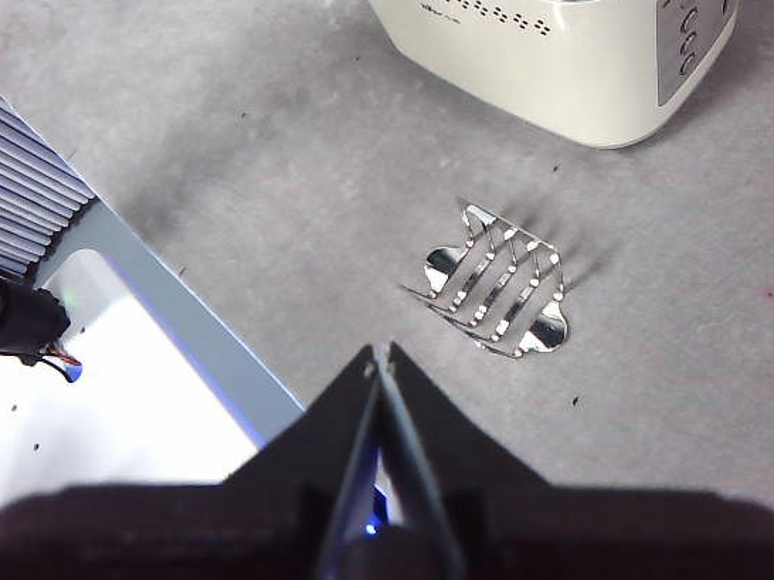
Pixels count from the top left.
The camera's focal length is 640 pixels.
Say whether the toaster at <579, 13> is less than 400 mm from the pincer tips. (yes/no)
yes
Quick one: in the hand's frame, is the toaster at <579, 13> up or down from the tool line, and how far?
61 mm up
